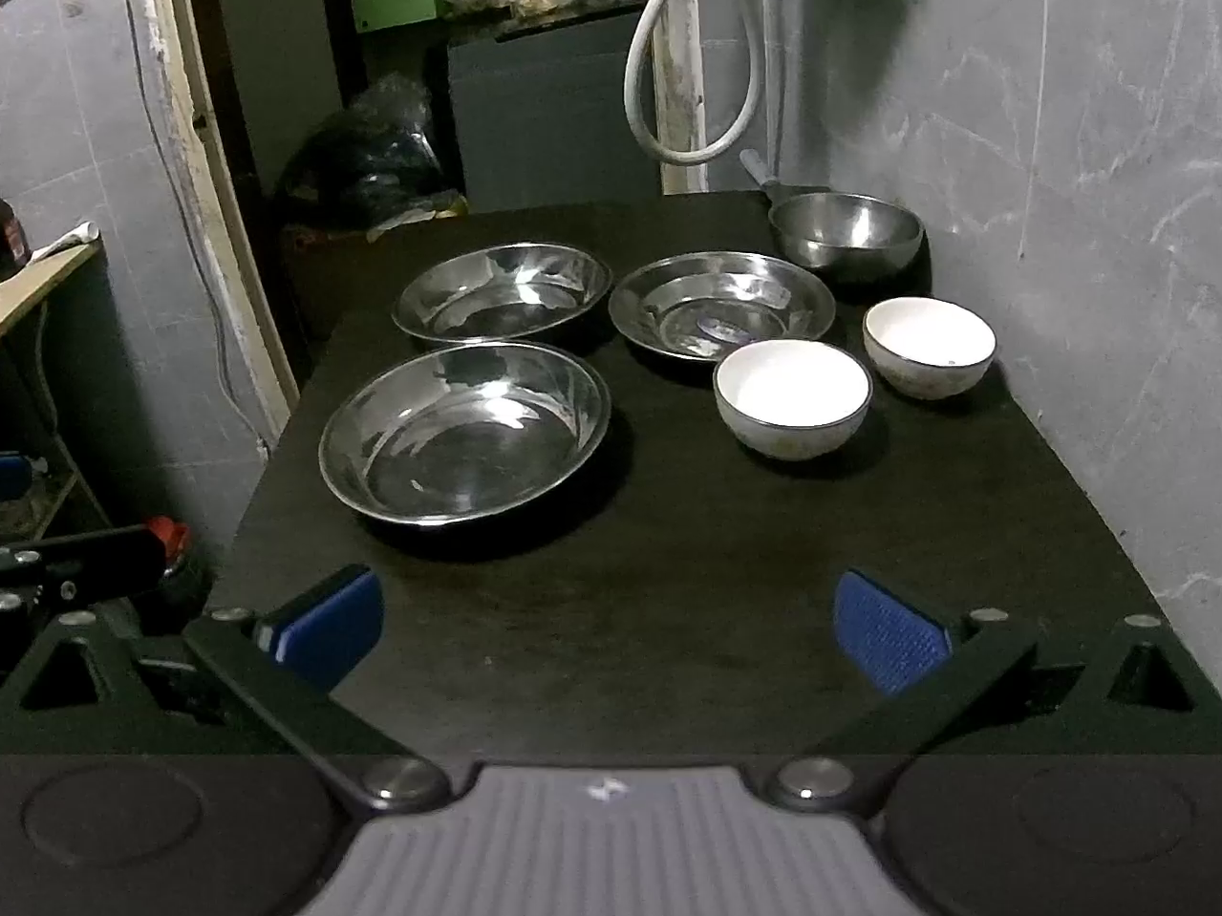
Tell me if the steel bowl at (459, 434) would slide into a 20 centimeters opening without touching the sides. yep
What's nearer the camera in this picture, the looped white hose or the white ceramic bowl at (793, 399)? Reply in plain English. Measured from the camera, the closer of the looped white hose and the white ceramic bowl at (793, 399) is the white ceramic bowl.
